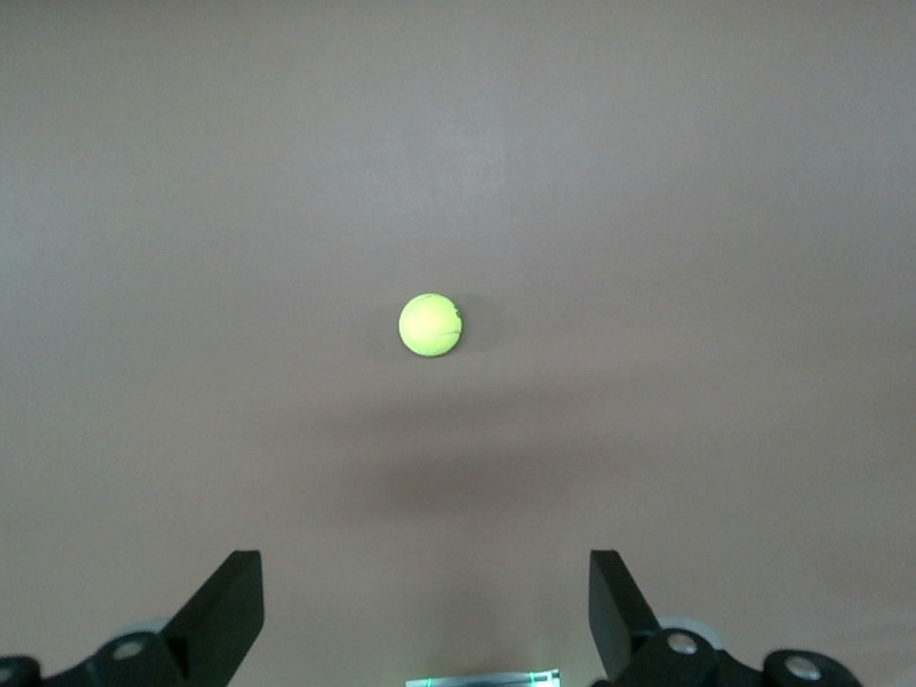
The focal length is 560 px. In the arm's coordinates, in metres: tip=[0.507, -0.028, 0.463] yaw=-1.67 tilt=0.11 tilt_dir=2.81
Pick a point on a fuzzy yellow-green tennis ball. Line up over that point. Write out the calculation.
Fuzzy yellow-green tennis ball: at (431, 318)
Spot straight below the gripper: (463, 324)
Gap right in the image ≈ -0.033 m
Gap up in the image ≈ 0.012 m
Image right, in the arm's axes = (cos(yaw), sin(yaw)) = (cos(-1.67), sin(-1.67)) = (-0.099, -0.995)
Image up, in the arm's axes = (-sin(yaw), cos(yaw)) = (0.995, -0.099)
Move = gap right · image right + gap up · image up = -0.033 · (-0.099, -0.995) + 0.012 · (0.995, -0.099) = (0.015, 0.032) m
Target = tip + move = (0.507, -0.028) + (0.015, 0.032) = (0.522, 0.004) m
Length of the move = √(0.015² + 0.032²) = 0.035 m
Lined up already (within 0.02 m)? 0.035 ≥ 0.02, so no
